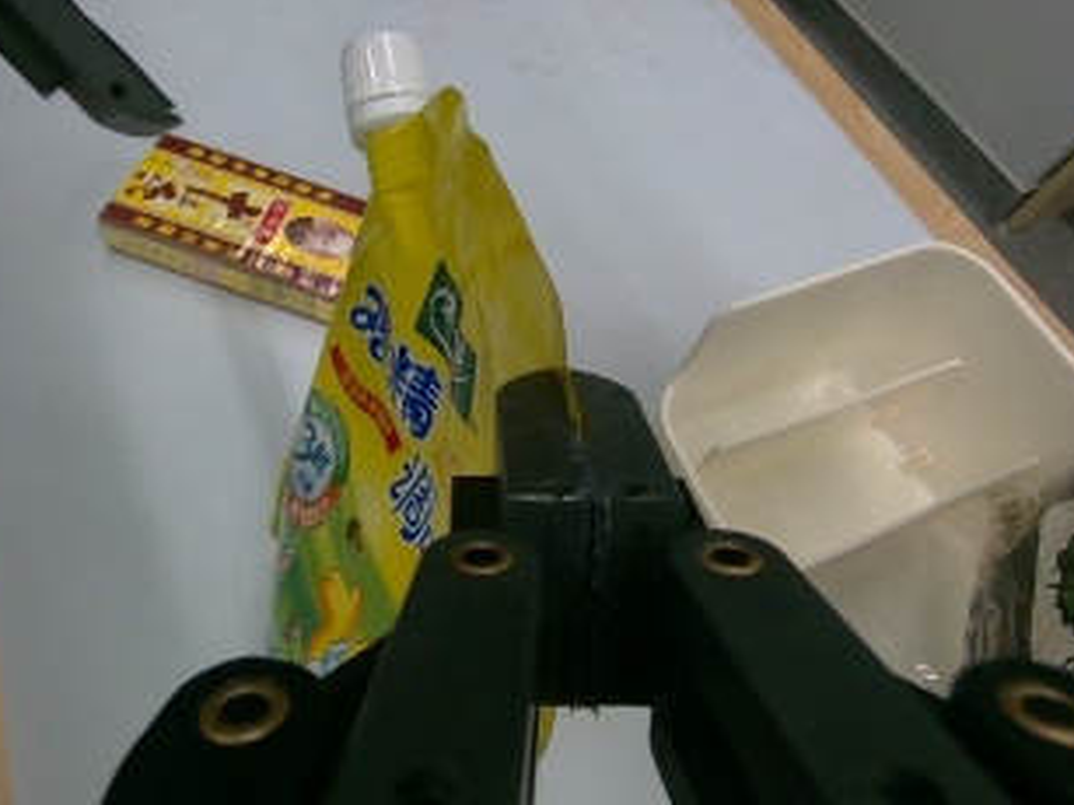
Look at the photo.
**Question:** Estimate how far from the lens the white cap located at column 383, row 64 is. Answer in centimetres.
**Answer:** 16.8

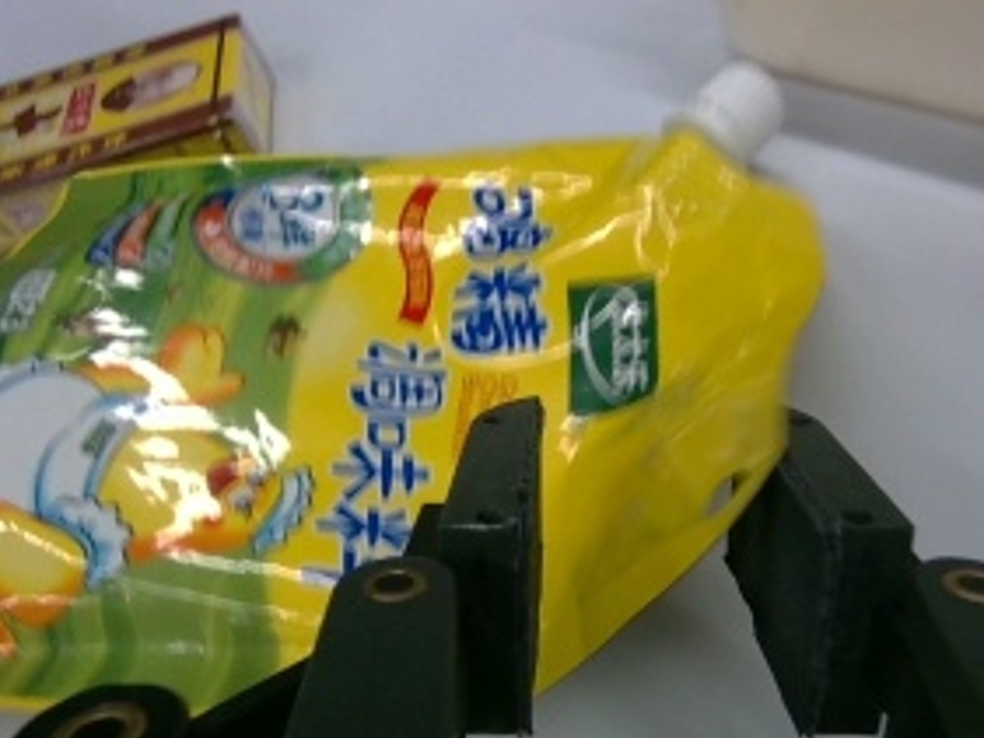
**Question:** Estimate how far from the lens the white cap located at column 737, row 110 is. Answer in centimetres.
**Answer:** 17.4

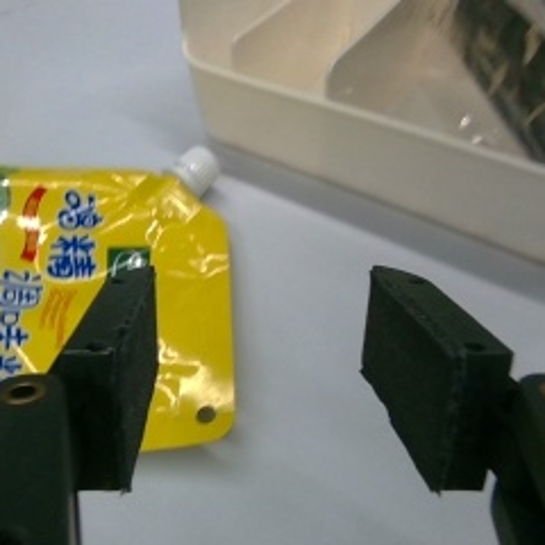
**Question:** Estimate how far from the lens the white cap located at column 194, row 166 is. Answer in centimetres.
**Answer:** 23.0

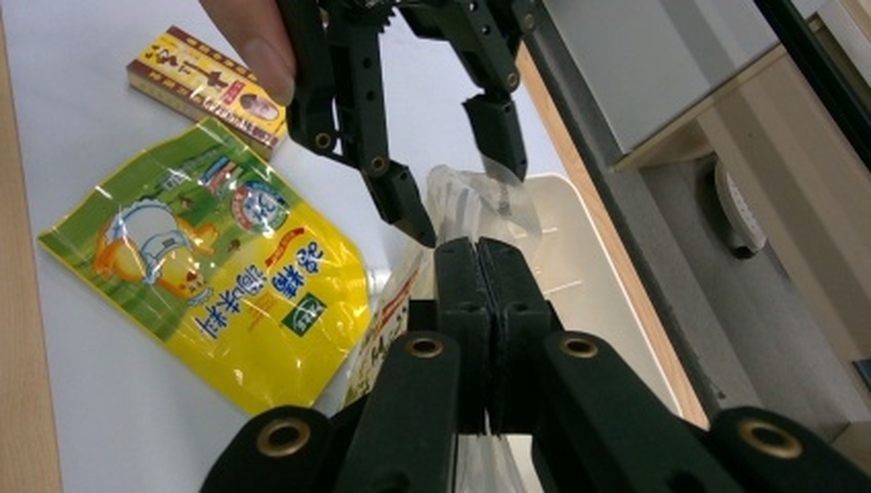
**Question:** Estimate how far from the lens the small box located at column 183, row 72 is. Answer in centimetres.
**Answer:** 35.1

